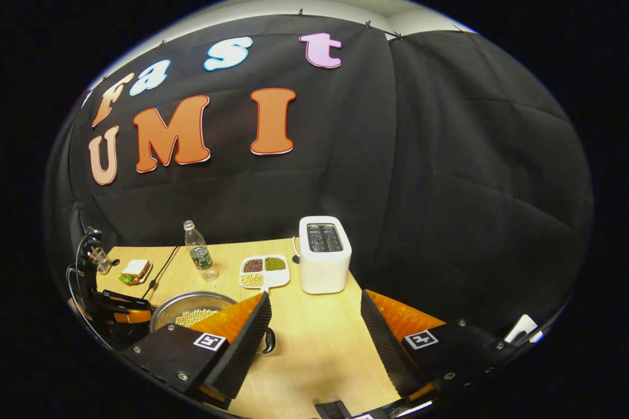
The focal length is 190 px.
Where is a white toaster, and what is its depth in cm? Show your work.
Position in the image: (325, 243)
Edge pixels: (299, 255), (350, 254)
Size in the image = √((350 - 299)² + (255 - 254)²) = 51 px
Actual size ≈ 10.6 cm
Depth = focal length · actual size / size in the image = 190 · 10.6 / 51 = 39.5 cm
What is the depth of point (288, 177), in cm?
68.9
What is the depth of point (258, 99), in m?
0.498
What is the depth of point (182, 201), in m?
0.638
